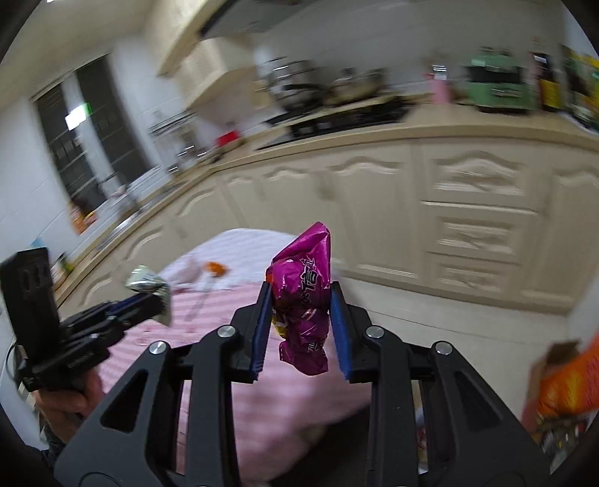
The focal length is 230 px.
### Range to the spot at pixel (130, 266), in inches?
41.5 in

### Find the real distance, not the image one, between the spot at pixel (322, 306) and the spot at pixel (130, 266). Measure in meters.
1.379 m

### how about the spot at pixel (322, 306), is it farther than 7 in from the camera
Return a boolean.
false

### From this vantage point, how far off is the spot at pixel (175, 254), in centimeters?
127.2 cm

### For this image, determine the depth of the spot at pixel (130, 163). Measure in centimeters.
150.6 cm

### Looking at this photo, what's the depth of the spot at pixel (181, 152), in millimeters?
1739 mm

